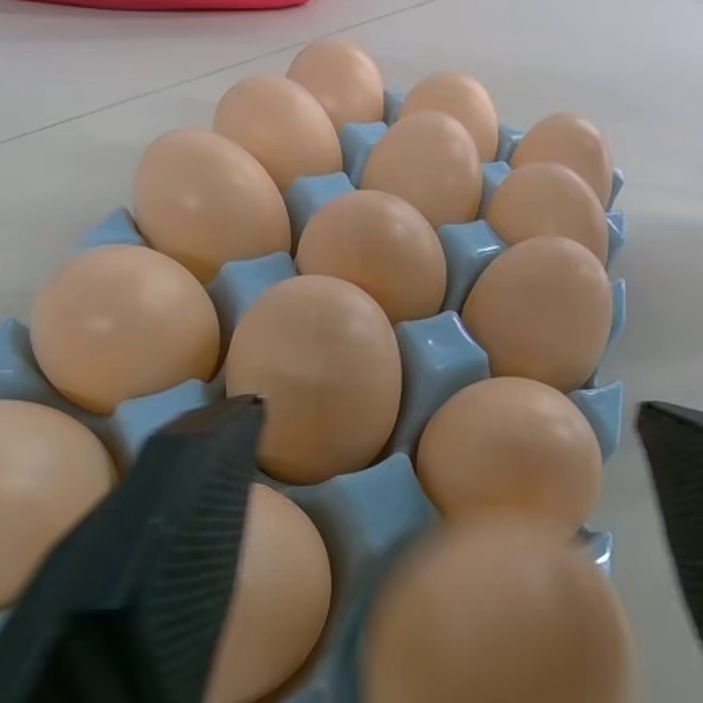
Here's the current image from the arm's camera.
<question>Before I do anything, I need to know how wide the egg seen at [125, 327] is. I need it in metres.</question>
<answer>~0.036 m.</answer>
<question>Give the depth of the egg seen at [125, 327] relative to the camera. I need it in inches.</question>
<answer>~4.9 in.</answer>
